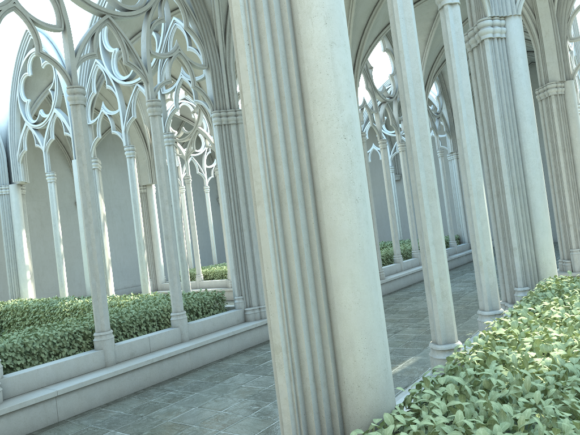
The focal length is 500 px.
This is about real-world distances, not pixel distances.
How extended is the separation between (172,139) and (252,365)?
5013mm

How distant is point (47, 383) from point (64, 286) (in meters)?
7.36

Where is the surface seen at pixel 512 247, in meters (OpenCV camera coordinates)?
(2.66, 0.36, 6.00)

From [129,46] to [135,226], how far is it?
4.32 m

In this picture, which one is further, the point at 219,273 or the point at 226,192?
the point at 219,273

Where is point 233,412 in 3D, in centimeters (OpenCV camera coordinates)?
(-59, 203, 523)

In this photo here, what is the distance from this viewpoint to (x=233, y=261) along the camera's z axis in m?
8.72

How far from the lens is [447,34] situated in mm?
4962

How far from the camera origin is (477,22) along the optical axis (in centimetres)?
612

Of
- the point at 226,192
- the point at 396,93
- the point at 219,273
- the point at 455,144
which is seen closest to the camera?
the point at 226,192

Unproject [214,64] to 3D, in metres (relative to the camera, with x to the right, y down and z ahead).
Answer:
(-1.33, -2.71, 8.91)

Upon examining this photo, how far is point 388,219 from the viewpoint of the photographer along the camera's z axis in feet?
85.5

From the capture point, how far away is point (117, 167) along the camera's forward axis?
71.6 ft

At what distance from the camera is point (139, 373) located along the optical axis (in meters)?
6.55

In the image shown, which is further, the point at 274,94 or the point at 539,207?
the point at 539,207

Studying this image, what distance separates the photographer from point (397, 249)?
14.0 m

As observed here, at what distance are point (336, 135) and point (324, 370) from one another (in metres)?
1.09

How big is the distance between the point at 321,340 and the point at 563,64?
32.0 ft

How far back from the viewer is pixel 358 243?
2.32 meters

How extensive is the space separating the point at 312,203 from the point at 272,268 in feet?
1.18

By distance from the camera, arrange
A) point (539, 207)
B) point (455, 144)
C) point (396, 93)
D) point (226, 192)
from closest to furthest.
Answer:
point (539, 207), point (226, 192), point (396, 93), point (455, 144)

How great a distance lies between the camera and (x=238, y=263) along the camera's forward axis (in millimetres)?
8747

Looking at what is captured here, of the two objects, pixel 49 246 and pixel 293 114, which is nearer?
pixel 293 114
